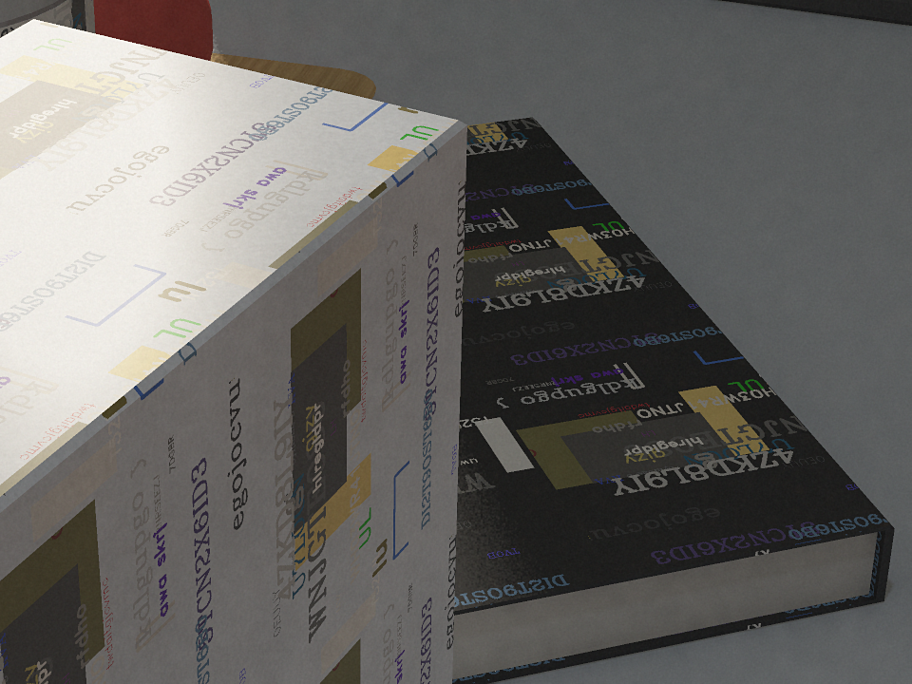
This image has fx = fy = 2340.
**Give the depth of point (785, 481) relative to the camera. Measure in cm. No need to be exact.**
about 47 cm

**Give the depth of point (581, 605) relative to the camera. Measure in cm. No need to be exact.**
about 45 cm

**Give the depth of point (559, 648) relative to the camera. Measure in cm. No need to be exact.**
about 45 cm

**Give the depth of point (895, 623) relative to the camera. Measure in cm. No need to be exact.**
about 46 cm

